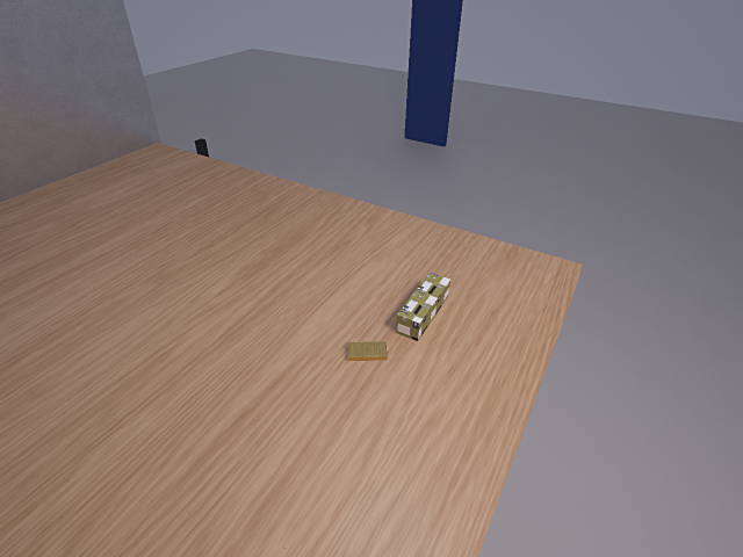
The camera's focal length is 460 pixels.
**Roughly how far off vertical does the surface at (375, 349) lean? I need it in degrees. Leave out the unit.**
89

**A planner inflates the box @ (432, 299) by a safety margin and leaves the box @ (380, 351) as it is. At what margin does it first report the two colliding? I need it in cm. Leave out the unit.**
3.1

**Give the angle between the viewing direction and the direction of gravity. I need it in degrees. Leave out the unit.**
53

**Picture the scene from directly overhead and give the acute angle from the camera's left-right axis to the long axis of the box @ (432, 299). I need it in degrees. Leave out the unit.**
61

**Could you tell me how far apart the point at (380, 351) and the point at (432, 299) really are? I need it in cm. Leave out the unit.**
11.7

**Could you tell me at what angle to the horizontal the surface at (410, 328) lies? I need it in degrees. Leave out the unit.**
90

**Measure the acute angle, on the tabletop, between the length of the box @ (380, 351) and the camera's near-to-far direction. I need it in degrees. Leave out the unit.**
87

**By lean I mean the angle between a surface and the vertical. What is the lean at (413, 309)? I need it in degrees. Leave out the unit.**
90

